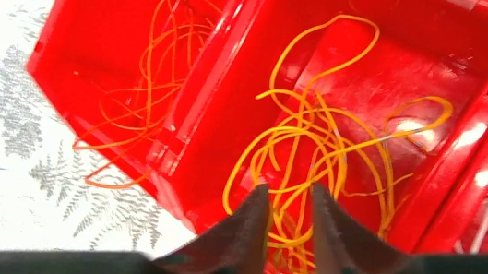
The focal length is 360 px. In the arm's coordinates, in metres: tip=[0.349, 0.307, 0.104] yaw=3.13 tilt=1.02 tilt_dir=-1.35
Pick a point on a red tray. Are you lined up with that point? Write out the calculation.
Red tray: at (460, 41)
Spot straight below the gripper: (337, 189)
Error right in the picture ≈ 0.070 m
Error up in the picture ≈ 0.069 m
Picture right, in the arm's axes = (cos(yaw), sin(yaw)) = (cos(3.13), sin(3.13)) = (-1.000, 0.012)
Picture up, in the arm's axes = (-sin(yaw), cos(yaw)) = (-0.012, -1.000)
Move = error right * picture right + error up * picture up = 0.070 * (-1.000, 0.012) + 0.069 * (-0.012, -1.000) = (-0.071, -0.068) m
Target = tip + move = (0.349, 0.307) + (-0.071, -0.068) = (0.278, 0.239) m
Distance to move = sqrt((-0.071)^2 + (-0.068)^2) = 0.098 m
Lined up (within 0.02 m)? 0.098 >= 0.02, so no
